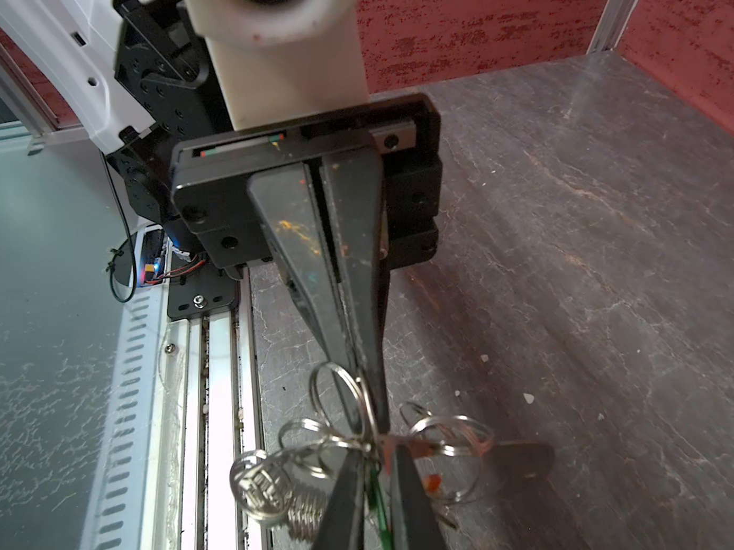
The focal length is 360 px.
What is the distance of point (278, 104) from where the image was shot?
5.10 inches

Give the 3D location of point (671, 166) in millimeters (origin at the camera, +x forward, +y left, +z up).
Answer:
(480, -419, 140)

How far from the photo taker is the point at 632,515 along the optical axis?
10.59 inches

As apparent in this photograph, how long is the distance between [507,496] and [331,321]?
0.850 ft

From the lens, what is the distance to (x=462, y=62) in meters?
0.674

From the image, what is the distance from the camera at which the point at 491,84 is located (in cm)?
61.0

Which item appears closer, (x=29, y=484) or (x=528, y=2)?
(x=29, y=484)

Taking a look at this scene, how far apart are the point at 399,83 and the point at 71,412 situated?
2.178 ft

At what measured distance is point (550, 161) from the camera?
495 millimetres

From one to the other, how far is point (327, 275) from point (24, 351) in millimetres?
422

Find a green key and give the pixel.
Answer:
[385,519]

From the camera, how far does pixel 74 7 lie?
9.12 inches

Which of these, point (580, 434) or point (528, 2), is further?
point (528, 2)

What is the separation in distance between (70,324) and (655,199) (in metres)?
0.694

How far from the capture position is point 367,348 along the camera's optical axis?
0.332 feet

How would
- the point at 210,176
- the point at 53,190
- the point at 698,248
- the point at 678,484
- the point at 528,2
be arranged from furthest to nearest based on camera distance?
the point at 528,2 → the point at 53,190 → the point at 698,248 → the point at 678,484 → the point at 210,176

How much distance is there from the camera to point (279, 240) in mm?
111

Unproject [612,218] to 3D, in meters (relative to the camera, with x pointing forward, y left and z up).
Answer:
(0.432, -0.302, 0.066)

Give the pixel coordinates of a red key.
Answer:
[432,483]
